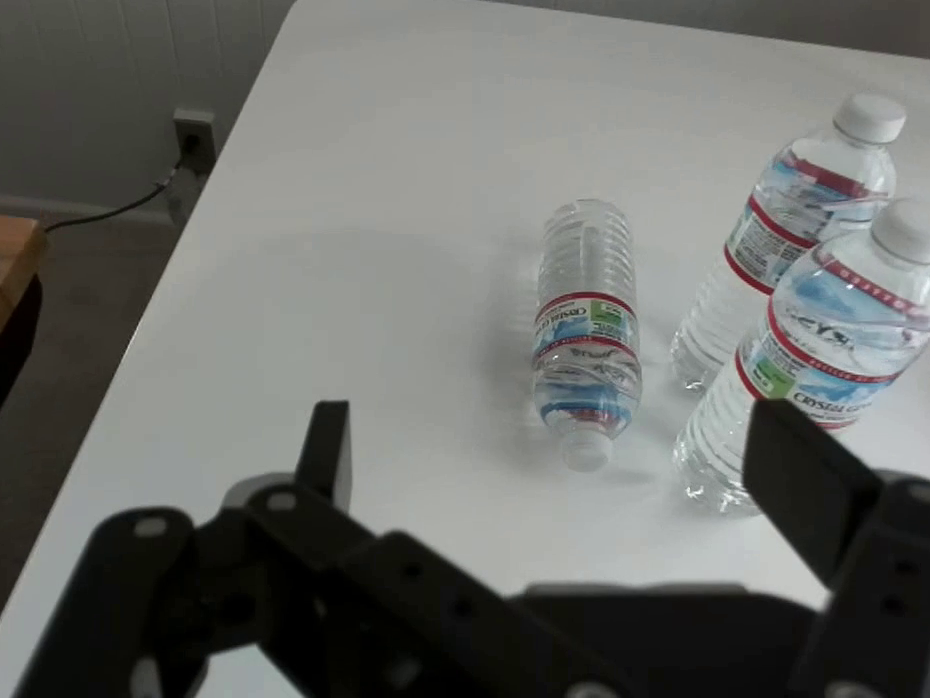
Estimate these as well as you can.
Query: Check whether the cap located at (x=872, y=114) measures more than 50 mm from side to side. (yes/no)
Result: no
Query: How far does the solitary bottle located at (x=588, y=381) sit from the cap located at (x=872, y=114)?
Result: Around 18.4 cm, point to point.
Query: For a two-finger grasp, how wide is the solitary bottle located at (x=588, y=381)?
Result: I'd say 5.7 cm.
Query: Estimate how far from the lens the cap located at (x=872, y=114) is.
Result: Roughly 34.2 cm.
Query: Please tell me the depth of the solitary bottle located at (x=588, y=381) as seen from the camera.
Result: The solitary bottle located at (x=588, y=381) sits about 40.4 cm away.
